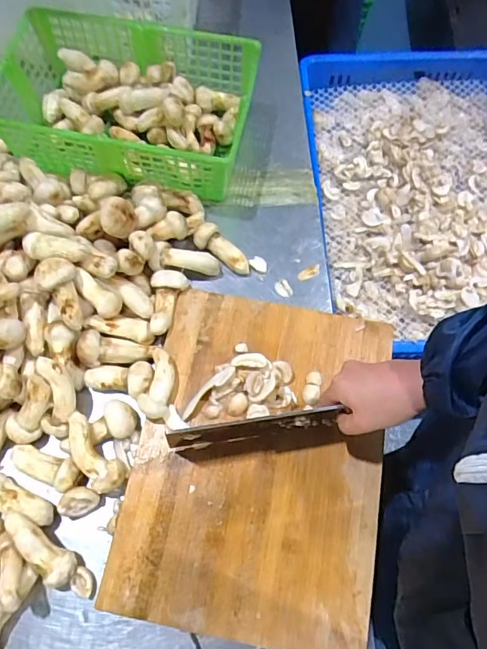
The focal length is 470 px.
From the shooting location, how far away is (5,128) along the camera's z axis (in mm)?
630

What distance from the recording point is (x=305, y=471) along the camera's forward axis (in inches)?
20.94

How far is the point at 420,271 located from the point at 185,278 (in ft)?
1.307

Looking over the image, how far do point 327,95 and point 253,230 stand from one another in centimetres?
43.9

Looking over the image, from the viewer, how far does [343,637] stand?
47.0cm

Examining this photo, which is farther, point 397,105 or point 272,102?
point 397,105

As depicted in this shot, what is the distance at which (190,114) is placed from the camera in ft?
2.331

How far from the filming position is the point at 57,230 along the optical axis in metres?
0.571

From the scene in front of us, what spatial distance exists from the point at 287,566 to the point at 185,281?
14.13 inches

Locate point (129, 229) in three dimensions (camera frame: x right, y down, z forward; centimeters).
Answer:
(-14.1, -11.7, 58.1)

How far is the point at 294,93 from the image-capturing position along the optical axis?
30.70 inches

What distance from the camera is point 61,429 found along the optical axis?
534mm

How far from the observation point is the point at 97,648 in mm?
475

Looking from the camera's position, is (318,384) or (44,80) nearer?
(318,384)

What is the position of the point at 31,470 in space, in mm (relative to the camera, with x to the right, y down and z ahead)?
(-237, 164, 519)

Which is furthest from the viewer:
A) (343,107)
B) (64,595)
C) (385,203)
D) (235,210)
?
(343,107)

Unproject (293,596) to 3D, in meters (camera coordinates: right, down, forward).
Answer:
(0.052, 0.284, 0.486)

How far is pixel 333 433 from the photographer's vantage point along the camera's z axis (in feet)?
1.784

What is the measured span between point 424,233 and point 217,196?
35.0 cm

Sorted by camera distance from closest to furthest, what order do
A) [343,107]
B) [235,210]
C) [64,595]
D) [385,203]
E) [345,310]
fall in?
[64,595]
[235,210]
[345,310]
[385,203]
[343,107]

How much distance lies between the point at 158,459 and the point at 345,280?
0.439m

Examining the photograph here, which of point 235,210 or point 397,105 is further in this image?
point 397,105

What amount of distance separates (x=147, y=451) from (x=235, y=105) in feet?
1.707
